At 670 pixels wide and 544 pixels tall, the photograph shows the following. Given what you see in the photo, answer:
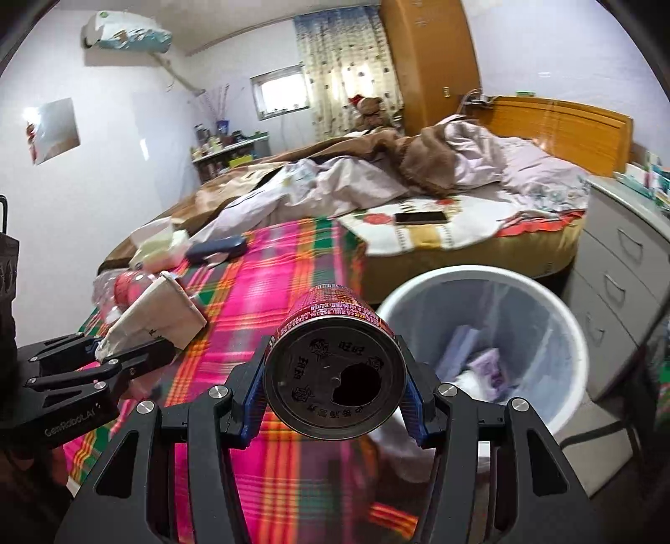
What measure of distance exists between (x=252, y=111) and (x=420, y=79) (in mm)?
1742

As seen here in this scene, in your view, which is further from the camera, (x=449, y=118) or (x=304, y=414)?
(x=449, y=118)

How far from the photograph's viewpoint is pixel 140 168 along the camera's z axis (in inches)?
58.09

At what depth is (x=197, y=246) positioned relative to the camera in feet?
1.606

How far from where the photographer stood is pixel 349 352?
0.083 m

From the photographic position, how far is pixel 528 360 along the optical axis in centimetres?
25.6

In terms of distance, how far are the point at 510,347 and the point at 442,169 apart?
734 millimetres

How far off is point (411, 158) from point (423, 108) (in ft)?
3.890

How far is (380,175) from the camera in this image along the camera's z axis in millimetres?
822

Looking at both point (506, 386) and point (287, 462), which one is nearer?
point (287, 462)

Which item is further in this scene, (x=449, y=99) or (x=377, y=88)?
(x=377, y=88)

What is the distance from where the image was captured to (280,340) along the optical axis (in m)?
0.081

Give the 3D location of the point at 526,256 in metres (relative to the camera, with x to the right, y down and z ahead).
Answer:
(0.558, -0.063, 0.571)

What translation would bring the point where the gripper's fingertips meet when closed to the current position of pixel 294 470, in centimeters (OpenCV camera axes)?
(-2.7, 11.0, 2.7)

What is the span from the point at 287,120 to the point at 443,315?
269.7 centimetres

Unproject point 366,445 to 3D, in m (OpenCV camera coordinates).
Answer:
(0.034, 0.149, 0.196)

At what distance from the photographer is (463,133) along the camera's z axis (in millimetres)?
804

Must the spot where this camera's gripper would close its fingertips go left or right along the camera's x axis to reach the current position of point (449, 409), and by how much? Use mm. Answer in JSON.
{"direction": "right", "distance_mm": 36}

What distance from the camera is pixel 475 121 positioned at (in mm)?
1054

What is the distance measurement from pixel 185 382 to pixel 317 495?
18.9 cm

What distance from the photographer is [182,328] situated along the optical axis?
0.508 ft

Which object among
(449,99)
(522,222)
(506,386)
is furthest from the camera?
(449,99)

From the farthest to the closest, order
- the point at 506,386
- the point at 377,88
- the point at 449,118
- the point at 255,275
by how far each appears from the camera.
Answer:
the point at 377,88 → the point at 449,118 → the point at 255,275 → the point at 506,386

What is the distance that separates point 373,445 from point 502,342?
0.237 metres

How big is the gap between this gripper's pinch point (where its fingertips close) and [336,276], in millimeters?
229

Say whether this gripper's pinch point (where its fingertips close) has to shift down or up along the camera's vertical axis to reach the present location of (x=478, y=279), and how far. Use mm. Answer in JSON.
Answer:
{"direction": "up", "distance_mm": 35}

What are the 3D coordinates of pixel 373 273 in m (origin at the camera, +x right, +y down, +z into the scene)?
(0.114, -0.012, 0.643)
